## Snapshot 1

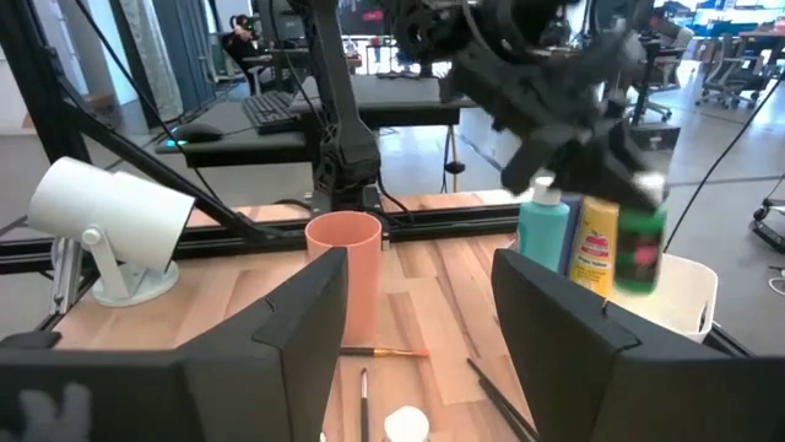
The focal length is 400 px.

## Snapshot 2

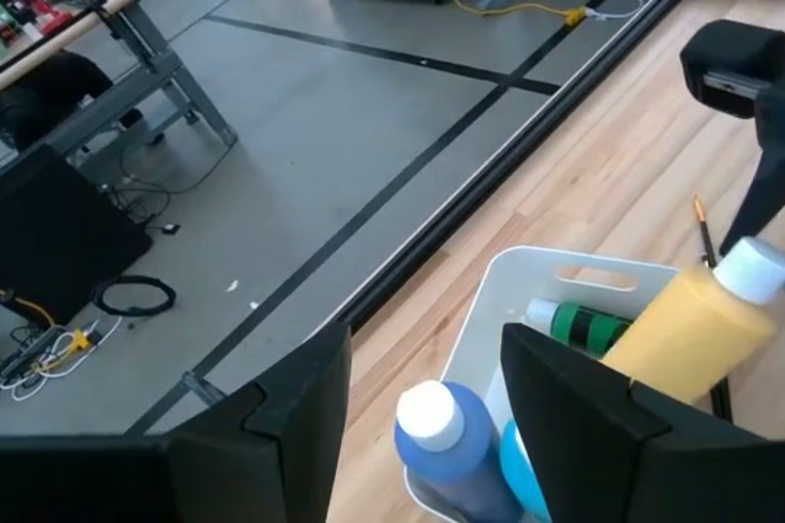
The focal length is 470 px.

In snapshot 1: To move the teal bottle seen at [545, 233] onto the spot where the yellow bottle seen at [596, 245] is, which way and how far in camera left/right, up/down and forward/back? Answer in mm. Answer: 62 right, 14 down and 16 forward
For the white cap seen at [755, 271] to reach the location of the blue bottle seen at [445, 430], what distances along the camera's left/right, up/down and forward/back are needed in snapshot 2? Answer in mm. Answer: 147 left, 70 down and 13 back
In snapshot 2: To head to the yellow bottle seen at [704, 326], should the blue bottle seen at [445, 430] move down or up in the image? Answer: up
